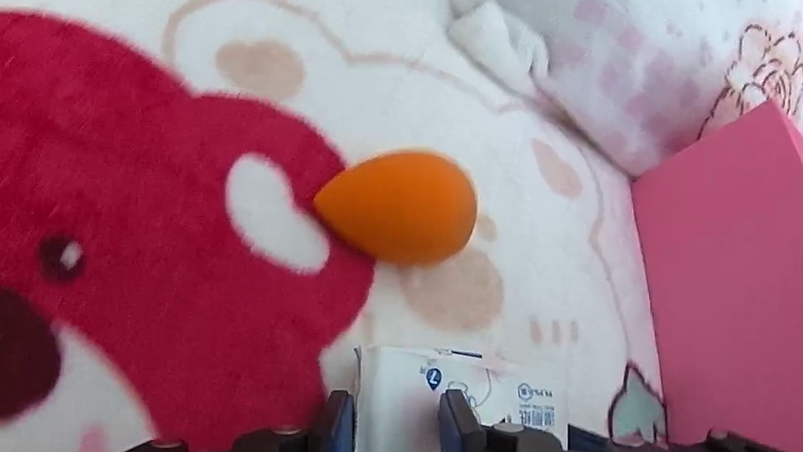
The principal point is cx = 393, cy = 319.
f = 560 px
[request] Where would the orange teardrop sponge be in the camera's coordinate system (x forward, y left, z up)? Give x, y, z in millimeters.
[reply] (177, -3, 23)
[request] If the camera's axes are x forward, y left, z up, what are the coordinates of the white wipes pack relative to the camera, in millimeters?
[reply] (153, -2, -30)
